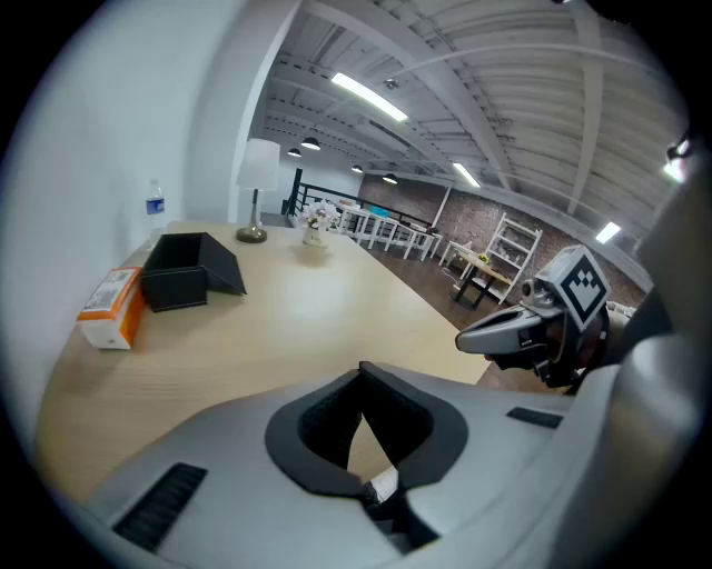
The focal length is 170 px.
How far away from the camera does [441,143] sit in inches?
118.81

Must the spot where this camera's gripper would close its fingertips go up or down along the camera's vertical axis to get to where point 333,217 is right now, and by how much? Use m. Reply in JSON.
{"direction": "up", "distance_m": 0.340}

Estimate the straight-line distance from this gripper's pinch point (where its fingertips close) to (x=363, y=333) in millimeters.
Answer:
266

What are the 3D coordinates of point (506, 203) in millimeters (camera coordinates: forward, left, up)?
(3291, -3918, 2095)

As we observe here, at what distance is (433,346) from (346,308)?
0.247 meters

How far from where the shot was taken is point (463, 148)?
274.1 cm

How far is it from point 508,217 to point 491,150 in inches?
86.10

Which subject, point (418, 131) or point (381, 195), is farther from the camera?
point (381, 195)

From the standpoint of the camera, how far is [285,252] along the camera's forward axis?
0.603 meters

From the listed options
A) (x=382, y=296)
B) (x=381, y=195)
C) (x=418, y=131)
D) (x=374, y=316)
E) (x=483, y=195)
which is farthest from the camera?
(x=381, y=195)

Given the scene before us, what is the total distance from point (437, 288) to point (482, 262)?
0.963 metres

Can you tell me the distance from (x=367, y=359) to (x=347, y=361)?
1.64 inches

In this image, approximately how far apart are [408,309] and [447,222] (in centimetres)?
550.8

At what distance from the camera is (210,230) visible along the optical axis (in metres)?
0.569

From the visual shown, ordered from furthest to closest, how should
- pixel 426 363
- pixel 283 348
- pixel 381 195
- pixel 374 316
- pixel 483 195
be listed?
pixel 381 195 → pixel 483 195 → pixel 374 316 → pixel 426 363 → pixel 283 348

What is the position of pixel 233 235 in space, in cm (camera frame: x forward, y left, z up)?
(59.7, 52.4, 20.4)

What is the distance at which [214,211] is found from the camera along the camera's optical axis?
2.709 ft

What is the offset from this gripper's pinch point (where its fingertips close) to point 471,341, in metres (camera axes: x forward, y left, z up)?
(0.068, -0.132, -0.019)

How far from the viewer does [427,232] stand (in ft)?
13.031

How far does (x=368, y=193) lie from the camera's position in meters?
6.147

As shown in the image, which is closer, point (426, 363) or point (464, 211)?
point (426, 363)

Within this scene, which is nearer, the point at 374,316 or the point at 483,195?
the point at 374,316

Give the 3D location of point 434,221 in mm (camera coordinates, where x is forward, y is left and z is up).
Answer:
(5173, -2587, 2084)

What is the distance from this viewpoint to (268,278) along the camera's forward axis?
17.19 inches

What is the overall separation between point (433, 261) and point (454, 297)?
2.175 metres

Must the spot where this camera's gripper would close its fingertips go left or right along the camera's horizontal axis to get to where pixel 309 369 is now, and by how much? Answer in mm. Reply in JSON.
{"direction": "left", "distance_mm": 88}

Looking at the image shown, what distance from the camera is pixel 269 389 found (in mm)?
205
